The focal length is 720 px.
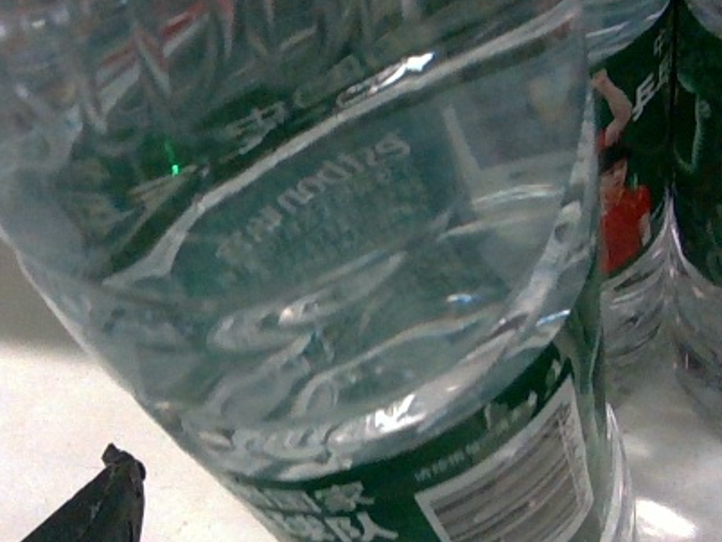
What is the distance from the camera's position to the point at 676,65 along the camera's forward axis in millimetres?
133

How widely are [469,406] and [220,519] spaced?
0.168 metres

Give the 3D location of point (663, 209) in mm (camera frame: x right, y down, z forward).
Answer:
(64, -13, 153)

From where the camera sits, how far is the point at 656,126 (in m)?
0.137

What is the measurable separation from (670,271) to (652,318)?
1.6 cm

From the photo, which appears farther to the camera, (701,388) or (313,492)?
(701,388)

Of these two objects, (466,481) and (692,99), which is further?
(692,99)

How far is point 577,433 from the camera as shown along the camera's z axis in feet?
0.278

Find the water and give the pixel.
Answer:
(318, 279)

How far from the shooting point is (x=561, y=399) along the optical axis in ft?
0.254

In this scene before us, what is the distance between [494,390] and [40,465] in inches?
9.11

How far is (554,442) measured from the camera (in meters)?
0.080

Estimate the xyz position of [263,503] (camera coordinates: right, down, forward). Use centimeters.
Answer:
(-1.1, 2.6, 7.8)

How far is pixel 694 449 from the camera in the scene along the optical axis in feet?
0.609

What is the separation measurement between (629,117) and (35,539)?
0.116m

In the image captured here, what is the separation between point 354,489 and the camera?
2.79 inches

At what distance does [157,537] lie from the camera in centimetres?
21.8

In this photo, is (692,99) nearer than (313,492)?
No
